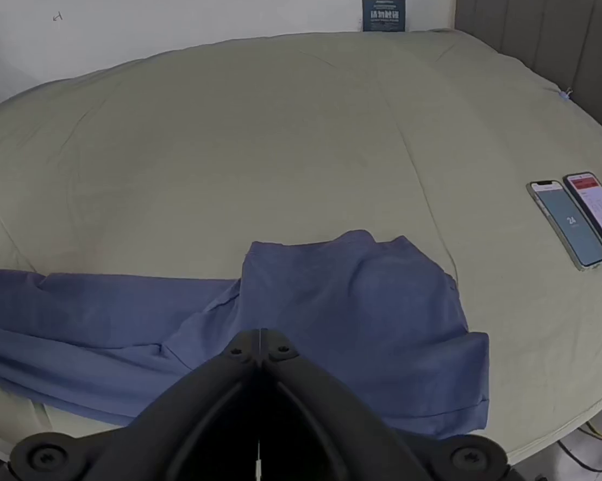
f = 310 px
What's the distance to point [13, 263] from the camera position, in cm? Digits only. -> 28.7
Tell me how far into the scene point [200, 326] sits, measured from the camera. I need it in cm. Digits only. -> 24.3
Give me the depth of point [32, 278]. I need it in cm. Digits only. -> 25.7
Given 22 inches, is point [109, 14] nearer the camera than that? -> No.
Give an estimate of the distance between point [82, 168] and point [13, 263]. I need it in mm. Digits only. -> 201
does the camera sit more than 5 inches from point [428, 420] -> Yes.
